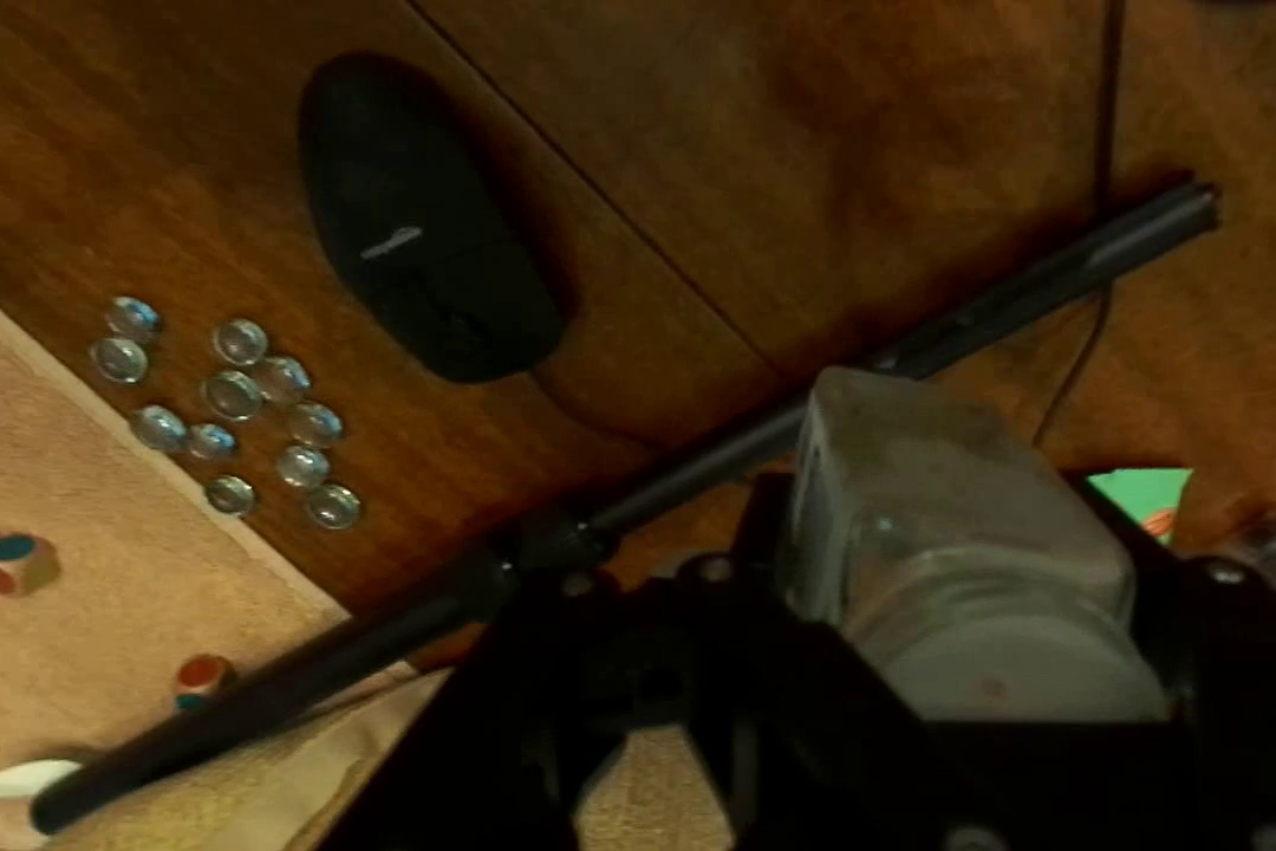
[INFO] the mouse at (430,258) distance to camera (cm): 26.6
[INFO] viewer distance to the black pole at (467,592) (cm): 33.2
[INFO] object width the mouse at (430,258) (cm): 5.9
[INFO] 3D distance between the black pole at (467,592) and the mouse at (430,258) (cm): 13.3
